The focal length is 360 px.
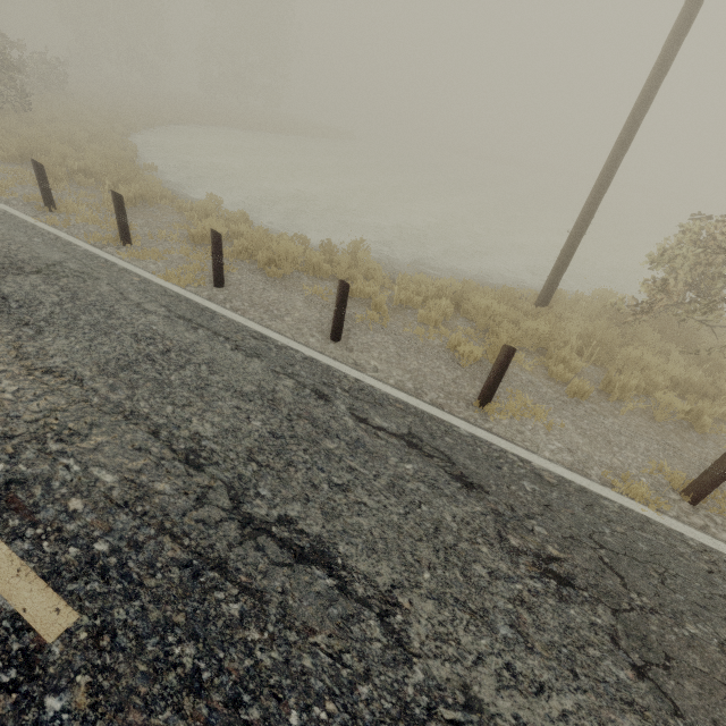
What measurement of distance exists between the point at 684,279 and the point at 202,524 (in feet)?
31.0

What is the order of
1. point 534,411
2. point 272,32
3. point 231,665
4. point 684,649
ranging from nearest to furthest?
point 231,665 < point 684,649 < point 534,411 < point 272,32

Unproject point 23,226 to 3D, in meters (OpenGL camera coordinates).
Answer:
(-6.53, 2.63, -6.97)

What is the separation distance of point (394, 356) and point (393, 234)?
8.43 m

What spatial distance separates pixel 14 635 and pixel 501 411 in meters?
5.04

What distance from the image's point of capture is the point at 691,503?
4352mm

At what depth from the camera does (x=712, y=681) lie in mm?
2650

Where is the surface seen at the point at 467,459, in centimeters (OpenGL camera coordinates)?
(117, -108, -406)

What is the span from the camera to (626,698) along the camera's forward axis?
2455 mm

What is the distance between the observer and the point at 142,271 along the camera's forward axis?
20.9ft

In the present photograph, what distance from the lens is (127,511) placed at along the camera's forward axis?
9.39ft

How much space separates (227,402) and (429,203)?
18886mm

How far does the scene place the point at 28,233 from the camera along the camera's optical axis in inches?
266

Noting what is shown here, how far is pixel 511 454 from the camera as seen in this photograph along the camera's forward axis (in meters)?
4.30

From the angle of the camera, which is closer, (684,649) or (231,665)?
(231,665)

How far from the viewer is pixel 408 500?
344 centimetres

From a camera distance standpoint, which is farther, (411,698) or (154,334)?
(154,334)

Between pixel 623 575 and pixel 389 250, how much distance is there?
9802mm

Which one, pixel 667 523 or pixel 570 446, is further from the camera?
pixel 570 446

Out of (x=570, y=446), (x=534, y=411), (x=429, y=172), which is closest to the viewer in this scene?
(x=570, y=446)

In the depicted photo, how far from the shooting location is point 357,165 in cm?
2728
